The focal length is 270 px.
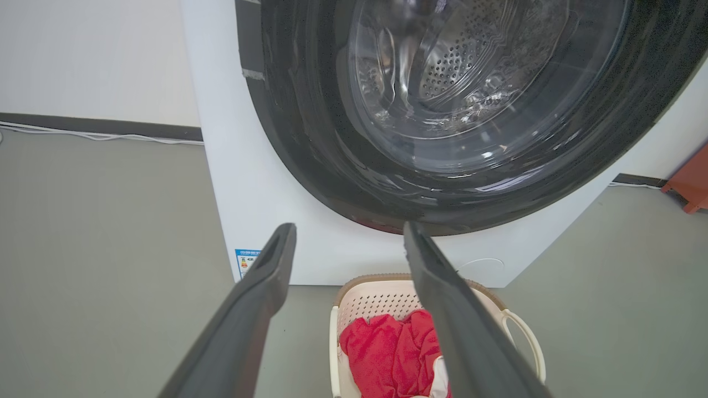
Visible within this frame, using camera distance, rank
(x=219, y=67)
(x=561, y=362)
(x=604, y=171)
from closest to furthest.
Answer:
(x=219, y=67)
(x=604, y=171)
(x=561, y=362)

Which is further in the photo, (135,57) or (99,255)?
(135,57)

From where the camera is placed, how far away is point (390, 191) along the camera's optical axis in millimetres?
401

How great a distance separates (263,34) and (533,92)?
0.354 m

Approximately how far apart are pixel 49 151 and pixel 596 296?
5.747ft

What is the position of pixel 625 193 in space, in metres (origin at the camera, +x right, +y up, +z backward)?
(1.243, 0.027, -1.206)

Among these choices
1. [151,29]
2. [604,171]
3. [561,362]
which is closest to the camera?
[604,171]

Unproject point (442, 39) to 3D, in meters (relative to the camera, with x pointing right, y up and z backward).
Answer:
(0.107, 0.195, -0.335)

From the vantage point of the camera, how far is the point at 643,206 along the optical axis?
3.765 feet

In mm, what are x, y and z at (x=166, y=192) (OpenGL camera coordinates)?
(-562, 19, -804)

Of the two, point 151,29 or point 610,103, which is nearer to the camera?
point 610,103

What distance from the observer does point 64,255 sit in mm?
592

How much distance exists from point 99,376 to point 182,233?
34.2cm

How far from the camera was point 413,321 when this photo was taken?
1.686 feet

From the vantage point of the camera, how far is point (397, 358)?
0.472 m

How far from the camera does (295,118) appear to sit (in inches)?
12.89

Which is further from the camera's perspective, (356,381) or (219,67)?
(356,381)

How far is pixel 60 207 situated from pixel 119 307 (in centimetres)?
40.6

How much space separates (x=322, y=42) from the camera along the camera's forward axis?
287mm

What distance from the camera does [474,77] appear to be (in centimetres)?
36.7

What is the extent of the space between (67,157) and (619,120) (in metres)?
1.377

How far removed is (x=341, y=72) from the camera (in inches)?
12.40

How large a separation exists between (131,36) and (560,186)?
118.9 cm
